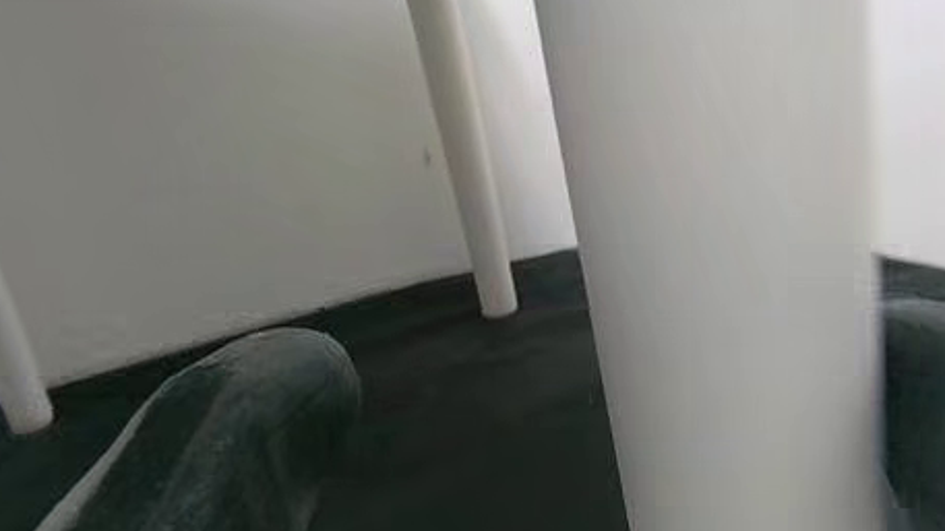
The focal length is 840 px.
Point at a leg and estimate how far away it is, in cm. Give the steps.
Pixel: (718, 193)
Edges: (587, 280), (878, 271)
Apparent size = sqrt((878 - 587)^2 + (280 - 271)^2) = 291 px
Real size ≈ 3.1 cm
Distance from the camera = focal length * real size / apparent size = 840 * 3.1 / 291 = 8.9 cm
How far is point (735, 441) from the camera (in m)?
0.087
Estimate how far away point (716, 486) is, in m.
0.089
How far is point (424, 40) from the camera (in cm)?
57.5
